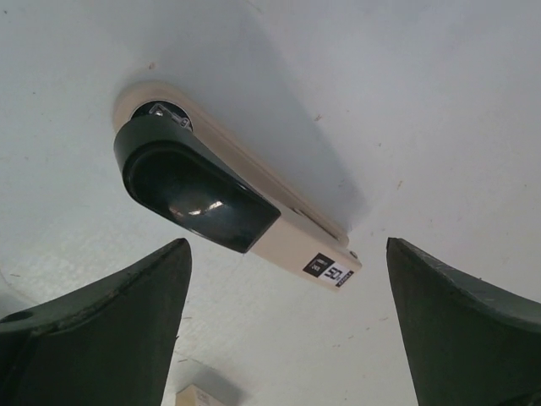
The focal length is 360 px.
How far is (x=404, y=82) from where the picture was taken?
0.201 m

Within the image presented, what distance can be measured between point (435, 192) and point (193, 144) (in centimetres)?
18.1

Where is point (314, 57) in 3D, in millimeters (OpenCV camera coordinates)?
(22, -73, 182)

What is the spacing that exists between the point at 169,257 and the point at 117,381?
45 mm

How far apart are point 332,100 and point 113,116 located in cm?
10.9

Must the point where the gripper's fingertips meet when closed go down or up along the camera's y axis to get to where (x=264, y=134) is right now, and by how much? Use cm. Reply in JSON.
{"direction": "up", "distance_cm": 5.4}

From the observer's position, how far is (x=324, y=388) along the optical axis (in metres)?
0.306

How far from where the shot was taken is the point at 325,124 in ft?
0.654

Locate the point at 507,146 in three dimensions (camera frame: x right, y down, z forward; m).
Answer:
(0.165, -0.039, 0.242)

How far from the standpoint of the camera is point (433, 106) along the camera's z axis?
213 millimetres

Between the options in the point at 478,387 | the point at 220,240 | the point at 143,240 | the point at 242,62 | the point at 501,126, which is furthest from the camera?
the point at 501,126

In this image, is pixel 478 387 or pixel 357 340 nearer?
pixel 478 387

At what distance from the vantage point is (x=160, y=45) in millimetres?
162

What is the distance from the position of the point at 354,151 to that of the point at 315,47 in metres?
0.063

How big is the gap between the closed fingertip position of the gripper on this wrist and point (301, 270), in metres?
0.040

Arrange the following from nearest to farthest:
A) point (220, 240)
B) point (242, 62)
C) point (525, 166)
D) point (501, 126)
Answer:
point (220, 240), point (242, 62), point (501, 126), point (525, 166)

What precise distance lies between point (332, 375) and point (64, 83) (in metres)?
0.280

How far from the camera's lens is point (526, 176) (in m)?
0.260

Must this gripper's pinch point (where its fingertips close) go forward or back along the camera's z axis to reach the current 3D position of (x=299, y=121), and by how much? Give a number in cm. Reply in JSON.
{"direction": "forward", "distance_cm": 4.6}

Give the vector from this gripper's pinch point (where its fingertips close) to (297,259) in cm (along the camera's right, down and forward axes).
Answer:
(0.6, 0.9, 2.9)

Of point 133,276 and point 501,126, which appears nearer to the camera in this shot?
point 133,276

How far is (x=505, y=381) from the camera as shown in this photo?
0.065m

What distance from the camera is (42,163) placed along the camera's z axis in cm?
17.2

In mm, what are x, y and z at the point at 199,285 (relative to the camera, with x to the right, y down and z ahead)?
(-43, 50, 225)

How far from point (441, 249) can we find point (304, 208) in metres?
0.128

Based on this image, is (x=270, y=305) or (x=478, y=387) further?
(x=270, y=305)

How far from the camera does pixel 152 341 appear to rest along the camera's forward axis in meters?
0.110
